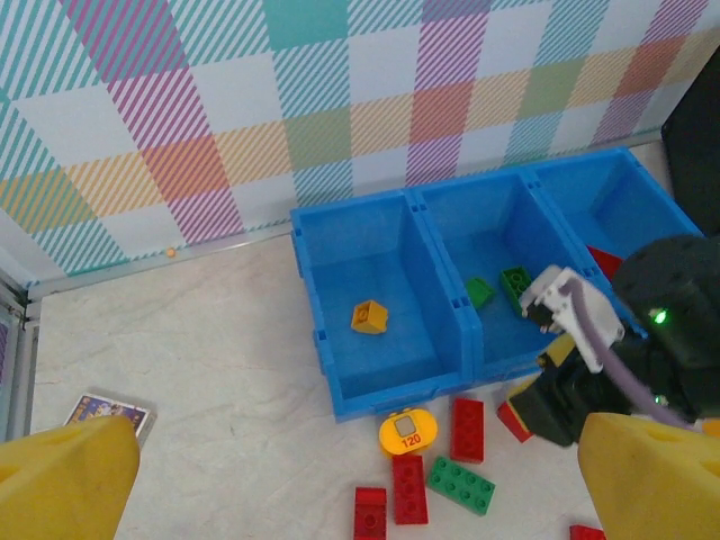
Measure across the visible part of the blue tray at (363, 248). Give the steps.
Physical span: about 15.0 cm
Edges: (312, 316), (451, 287)
Apparent span = sqrt((451 - 312)^2 + (316 - 287)^2) = 142 px
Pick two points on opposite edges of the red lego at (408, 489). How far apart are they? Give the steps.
Physical span: about 3.1 cm
Edges: (394, 490), (424, 488)
Apparent span = sqrt((424 - 394)^2 + (490 - 488)^2) = 30 px
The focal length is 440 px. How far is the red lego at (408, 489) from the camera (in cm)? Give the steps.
Distance from the camera = focal length * physical span / apparent span = 440 * 3.1 / 30 = 45.5 cm
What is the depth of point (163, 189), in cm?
57.5
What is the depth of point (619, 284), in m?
0.277
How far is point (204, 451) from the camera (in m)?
0.488
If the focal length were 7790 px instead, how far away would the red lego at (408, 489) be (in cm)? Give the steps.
Distance from the camera = focal length * physical span / apparent span = 7790 * 3.1 / 30 = 805.0 cm
